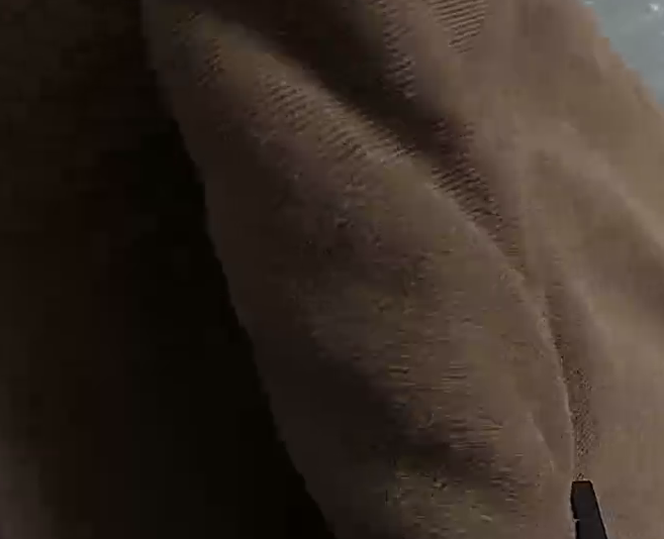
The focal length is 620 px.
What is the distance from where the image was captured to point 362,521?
0.07 metres

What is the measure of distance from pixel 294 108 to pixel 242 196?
1.1 cm

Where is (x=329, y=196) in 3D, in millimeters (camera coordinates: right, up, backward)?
(0, 8, -67)

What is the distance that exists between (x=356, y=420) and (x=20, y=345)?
2.89 inches

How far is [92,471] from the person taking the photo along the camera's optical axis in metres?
0.10

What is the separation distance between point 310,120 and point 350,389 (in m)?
0.03

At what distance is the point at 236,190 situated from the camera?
71 millimetres

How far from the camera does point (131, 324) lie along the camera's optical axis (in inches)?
4.45

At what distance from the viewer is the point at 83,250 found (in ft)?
0.37

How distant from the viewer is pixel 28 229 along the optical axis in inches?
4.26

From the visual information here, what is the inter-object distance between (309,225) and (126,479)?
0.07 m

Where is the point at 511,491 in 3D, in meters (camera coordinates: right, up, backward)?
(0.022, -0.029, -0.073)

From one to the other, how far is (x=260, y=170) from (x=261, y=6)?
0.02m

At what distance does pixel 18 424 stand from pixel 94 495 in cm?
2.0

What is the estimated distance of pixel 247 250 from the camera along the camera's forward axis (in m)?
0.07

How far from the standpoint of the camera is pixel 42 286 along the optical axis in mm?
109

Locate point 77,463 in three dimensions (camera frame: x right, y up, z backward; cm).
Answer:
(-5.0, -3.4, -10.5)

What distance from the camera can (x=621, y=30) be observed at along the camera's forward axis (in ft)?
6.05
